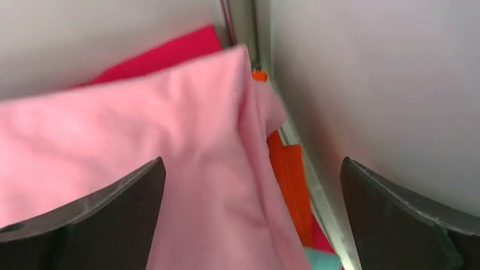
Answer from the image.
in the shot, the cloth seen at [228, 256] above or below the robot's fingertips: below
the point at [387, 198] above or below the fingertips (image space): below
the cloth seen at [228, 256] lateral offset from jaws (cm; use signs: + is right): -1
